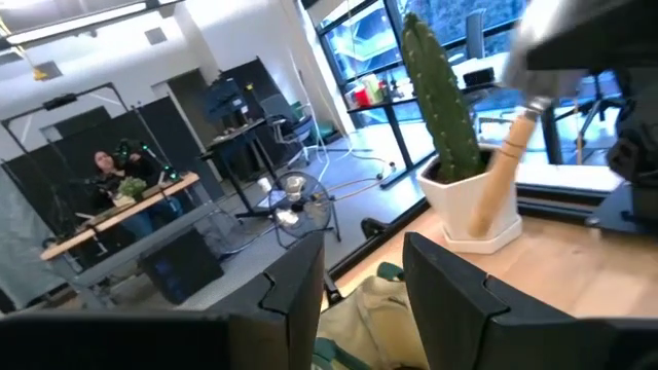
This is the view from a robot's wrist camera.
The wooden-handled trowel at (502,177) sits 16.0 cm from the gripper's fingertips.
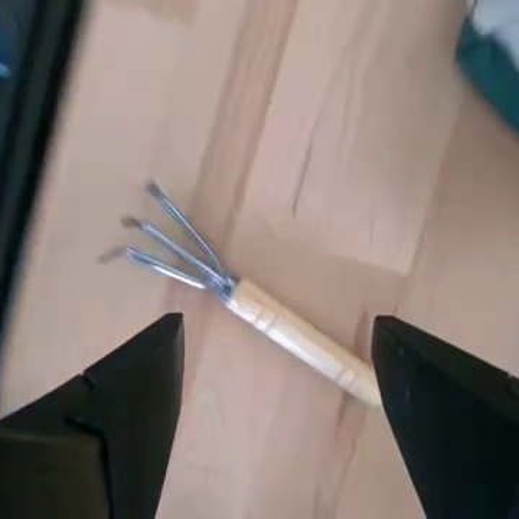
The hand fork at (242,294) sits 12.1 cm from the gripper's fingertips.
